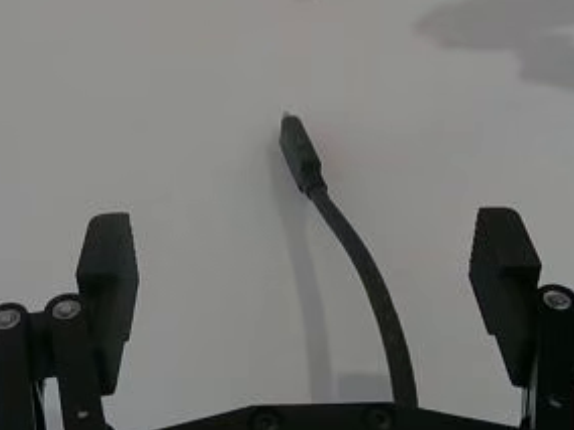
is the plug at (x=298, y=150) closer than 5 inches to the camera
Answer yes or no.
no
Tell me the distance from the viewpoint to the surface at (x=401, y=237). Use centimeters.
23.6 centimeters
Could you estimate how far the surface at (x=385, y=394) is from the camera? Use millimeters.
206 millimeters
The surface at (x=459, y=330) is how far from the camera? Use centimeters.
21.4 centimeters
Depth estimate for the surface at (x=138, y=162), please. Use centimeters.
27.5 centimeters
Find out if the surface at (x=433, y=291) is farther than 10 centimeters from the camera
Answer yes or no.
yes
